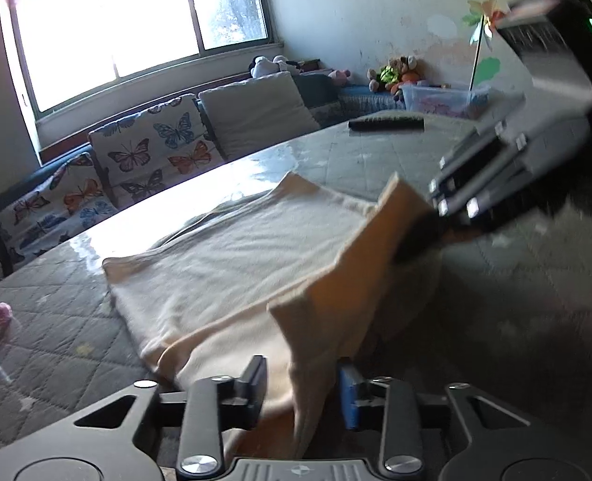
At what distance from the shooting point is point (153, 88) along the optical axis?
2.284 m

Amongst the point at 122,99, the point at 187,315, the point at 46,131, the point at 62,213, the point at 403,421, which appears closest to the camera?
the point at 403,421

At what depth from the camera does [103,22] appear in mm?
1990

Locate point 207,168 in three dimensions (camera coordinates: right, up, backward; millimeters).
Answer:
(-463, 382, -1773)

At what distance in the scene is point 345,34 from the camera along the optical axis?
2151mm

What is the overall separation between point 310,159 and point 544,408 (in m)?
0.512

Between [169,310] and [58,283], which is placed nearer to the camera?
[169,310]

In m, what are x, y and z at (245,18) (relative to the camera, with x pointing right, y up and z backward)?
(-0.446, 1.975, -2.609)

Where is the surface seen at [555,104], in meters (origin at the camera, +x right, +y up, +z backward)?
(0.149, 0.085, -0.151)

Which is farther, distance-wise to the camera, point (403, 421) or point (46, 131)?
point (46, 131)

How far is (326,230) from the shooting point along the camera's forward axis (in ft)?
1.190

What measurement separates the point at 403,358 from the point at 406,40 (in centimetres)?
214.5

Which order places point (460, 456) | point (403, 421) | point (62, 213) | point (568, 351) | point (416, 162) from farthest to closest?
point (62, 213) → point (416, 162) → point (568, 351) → point (403, 421) → point (460, 456)

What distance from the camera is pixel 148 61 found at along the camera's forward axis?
7.599 ft

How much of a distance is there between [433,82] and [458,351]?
201.1cm

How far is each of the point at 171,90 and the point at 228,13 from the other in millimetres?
909

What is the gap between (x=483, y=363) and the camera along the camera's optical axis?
0.606 ft

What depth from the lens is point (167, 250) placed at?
38.9 cm

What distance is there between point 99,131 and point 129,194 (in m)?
0.387

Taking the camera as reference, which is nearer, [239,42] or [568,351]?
[568,351]

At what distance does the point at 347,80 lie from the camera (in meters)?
2.310

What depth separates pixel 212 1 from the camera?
2.389 meters

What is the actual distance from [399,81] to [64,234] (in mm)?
1957
